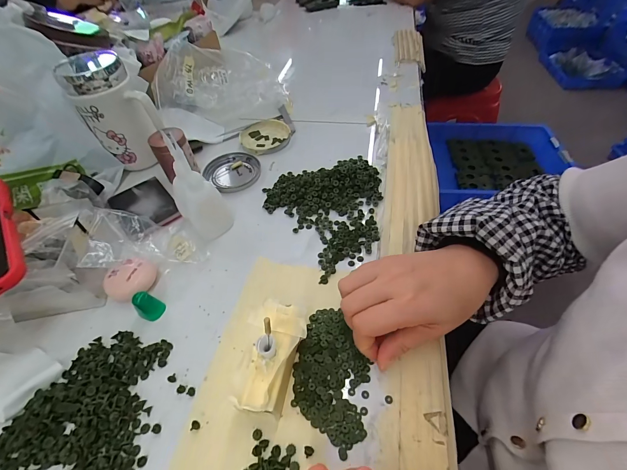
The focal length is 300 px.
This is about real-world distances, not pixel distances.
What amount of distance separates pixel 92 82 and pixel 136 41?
0.188 metres

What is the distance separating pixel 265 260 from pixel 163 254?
111 mm

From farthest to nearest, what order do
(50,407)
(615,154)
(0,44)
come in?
(615,154)
(0,44)
(50,407)

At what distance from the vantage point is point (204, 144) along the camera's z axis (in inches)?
18.50

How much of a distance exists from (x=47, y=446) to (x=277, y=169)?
0.360m

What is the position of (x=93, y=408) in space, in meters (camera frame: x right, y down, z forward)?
(-0.172, 0.135, 0.233)

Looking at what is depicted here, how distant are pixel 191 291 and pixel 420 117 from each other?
0.443m

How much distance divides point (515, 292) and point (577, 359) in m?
0.061

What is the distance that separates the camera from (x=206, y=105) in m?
0.483

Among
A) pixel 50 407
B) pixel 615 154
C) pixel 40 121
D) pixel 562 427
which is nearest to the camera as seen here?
pixel 562 427

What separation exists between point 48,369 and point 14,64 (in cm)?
34.4

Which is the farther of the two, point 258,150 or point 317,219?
point 258,150

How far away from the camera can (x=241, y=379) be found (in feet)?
0.720

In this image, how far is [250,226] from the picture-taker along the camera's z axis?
1.179 ft

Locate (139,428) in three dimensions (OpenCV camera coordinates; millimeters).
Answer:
(-135, 150, 232)

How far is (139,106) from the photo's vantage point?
38.2 centimetres

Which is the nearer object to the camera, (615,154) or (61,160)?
(61,160)

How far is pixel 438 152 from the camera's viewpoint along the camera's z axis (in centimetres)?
106.4

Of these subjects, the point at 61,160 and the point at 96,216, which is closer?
the point at 96,216

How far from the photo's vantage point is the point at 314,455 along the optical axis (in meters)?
0.215

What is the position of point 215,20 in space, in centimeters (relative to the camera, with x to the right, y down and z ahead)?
(-26.5, -58.0, 80.8)

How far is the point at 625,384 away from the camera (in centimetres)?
18.2

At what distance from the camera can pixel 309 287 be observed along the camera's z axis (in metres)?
0.304
